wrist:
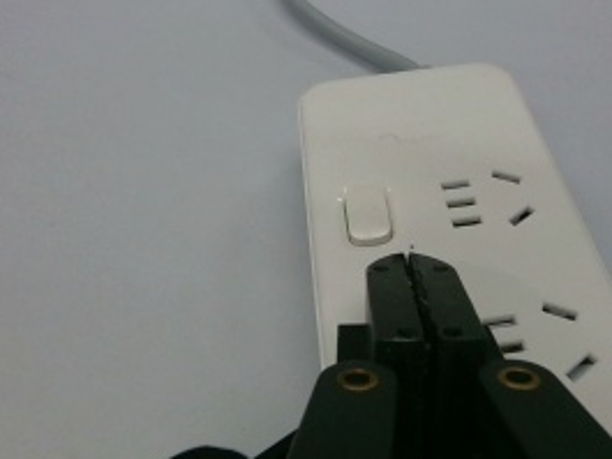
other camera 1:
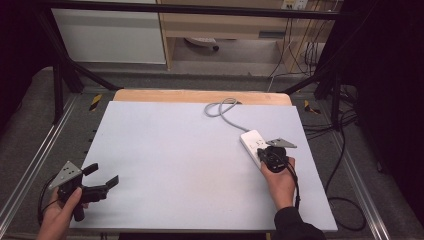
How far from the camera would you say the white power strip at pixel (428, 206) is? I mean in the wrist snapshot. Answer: 13.3 cm
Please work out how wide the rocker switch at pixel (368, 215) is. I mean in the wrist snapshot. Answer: 1.1 cm
